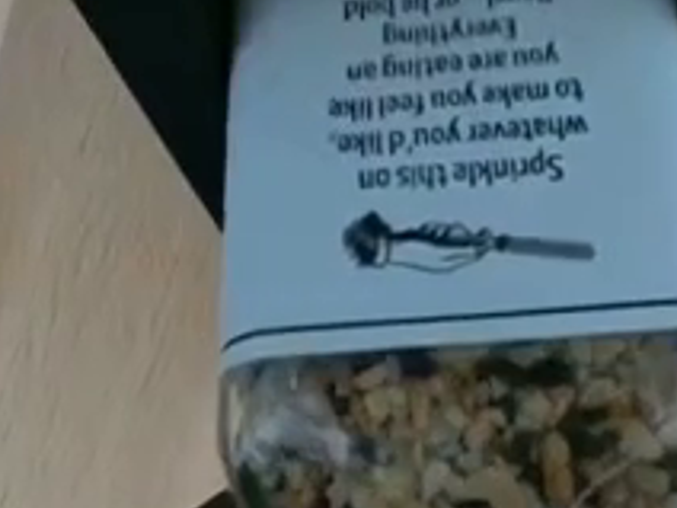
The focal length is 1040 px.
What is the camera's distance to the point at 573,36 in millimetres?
91

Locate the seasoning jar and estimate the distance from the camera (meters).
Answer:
(480,257), 0.081 meters

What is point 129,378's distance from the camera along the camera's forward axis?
318 millimetres

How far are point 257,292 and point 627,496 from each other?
0.033 m

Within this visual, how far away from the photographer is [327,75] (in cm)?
9.2

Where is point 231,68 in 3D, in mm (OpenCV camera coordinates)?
(-10, -17, 96)

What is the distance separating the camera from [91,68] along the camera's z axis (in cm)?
30.2

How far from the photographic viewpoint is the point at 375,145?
0.088 metres

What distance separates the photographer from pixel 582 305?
78mm

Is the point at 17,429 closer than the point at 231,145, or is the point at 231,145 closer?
the point at 231,145

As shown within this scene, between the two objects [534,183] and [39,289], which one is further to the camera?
[39,289]

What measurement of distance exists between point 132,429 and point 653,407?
0.263 m

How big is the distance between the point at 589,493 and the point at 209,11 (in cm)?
5.3

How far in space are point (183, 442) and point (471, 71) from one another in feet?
0.826

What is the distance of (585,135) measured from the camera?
8.5cm

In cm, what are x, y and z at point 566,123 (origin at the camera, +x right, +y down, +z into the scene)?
(1.9, -1.1, 8.6)

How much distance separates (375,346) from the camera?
7.9 centimetres

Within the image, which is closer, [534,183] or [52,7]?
[534,183]
